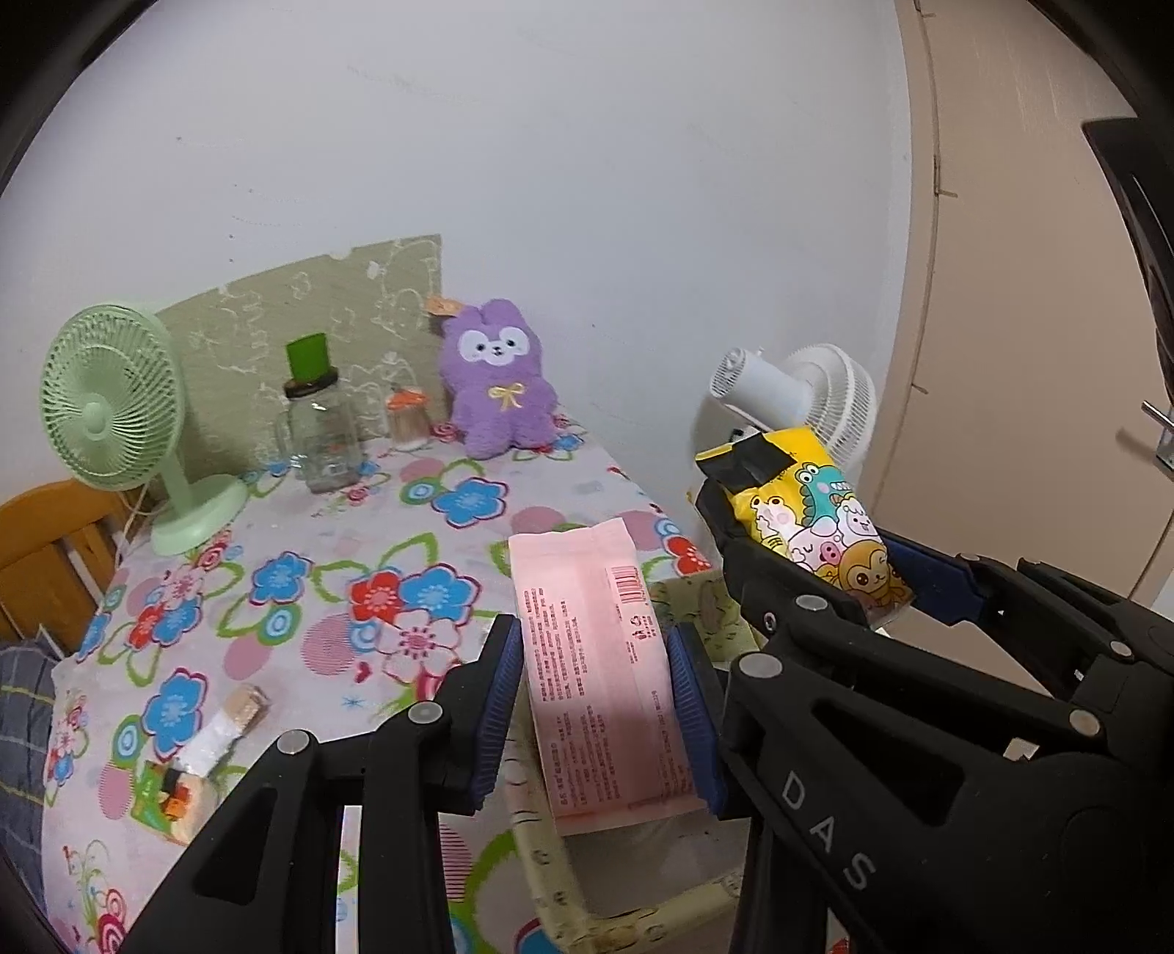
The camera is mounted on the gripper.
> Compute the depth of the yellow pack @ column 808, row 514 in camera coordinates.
12.4 centimetres.
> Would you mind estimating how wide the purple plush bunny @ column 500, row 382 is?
12.3 centimetres.
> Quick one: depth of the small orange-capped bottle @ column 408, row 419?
54.5 centimetres.
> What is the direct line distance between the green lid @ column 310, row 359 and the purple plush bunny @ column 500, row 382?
23.3 centimetres.
